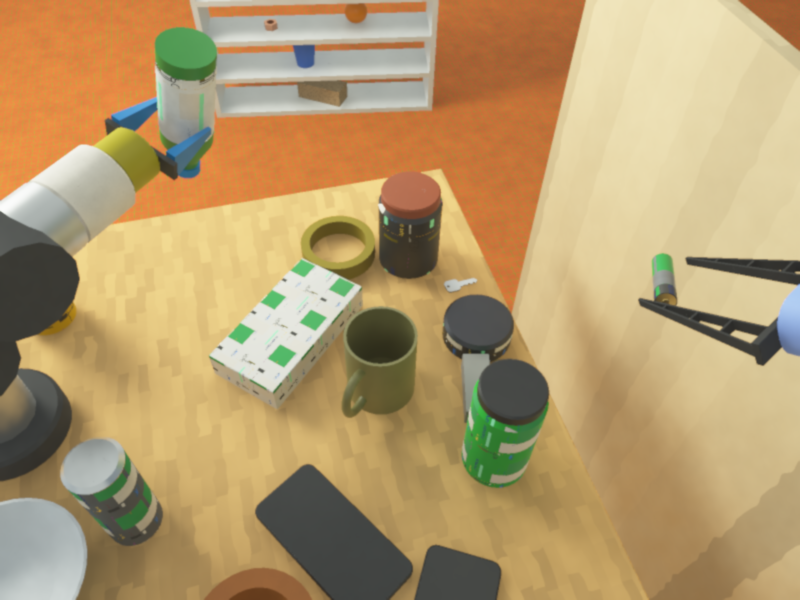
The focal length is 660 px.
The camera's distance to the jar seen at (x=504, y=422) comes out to 0.592 m.
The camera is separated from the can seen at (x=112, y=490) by 0.564 m.
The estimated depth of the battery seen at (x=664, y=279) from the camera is 0.560 m.
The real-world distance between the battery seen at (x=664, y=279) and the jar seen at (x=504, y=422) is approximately 0.185 m.
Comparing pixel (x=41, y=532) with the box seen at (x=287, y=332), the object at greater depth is the box seen at (x=287, y=332).
